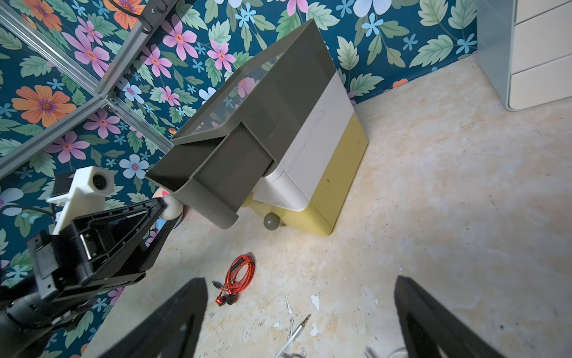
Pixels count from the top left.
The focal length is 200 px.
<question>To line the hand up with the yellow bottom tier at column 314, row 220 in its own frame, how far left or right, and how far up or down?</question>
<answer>1.0 inches right, 3.7 inches down</answer>
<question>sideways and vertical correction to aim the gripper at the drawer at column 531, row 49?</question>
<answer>10.1 inches right, 4.1 inches up</answer>
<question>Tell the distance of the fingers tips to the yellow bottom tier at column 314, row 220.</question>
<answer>7.5 inches</answer>
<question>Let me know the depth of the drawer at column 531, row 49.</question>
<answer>8.6 inches</answer>
